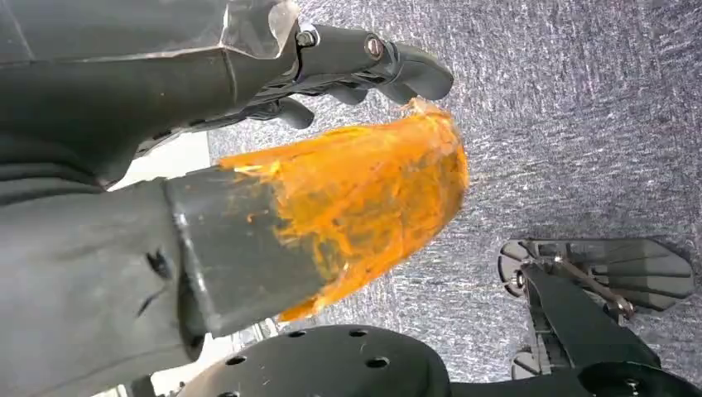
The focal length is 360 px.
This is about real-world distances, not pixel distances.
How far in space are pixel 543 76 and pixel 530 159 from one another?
0.118 m

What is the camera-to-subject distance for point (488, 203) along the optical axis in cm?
57.3

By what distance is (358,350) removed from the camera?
0.459 feet

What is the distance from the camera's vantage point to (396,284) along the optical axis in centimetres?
72.3

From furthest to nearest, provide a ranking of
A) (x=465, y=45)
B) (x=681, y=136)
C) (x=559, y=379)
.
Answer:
(x=465, y=45) > (x=681, y=136) > (x=559, y=379)

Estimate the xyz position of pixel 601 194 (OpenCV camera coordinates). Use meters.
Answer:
(0.324, -0.007, 0.467)

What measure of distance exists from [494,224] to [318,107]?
0.458 m

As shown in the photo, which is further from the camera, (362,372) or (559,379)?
(559,379)

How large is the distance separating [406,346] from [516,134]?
475 millimetres

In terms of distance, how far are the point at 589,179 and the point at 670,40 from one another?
178mm

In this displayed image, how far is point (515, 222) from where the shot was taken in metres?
0.547

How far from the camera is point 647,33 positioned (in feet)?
1.376

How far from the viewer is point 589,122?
467mm

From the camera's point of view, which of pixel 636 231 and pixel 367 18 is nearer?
pixel 636 231

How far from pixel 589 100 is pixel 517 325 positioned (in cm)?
35.2

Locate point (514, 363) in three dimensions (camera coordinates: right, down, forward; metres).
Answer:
(0.256, 0.266, 0.572)

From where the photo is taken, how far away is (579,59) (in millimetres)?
468

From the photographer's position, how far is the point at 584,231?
48.3 cm

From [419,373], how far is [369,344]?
0.082 feet

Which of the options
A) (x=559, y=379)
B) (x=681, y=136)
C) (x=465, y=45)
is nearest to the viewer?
(x=559, y=379)

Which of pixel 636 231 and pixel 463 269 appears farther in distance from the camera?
pixel 463 269

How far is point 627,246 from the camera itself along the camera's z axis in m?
0.441

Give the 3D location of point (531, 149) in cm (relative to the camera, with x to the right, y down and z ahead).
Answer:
(25.7, -7.6, 52.1)
